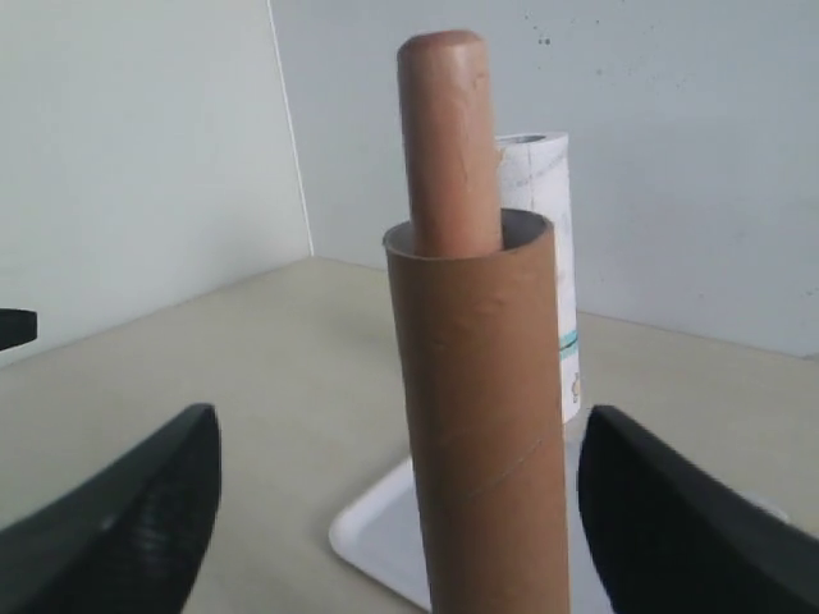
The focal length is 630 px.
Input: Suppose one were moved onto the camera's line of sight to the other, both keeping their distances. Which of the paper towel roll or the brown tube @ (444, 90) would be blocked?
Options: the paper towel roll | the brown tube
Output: the paper towel roll
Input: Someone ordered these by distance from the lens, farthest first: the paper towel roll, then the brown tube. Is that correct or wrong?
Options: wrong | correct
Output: correct
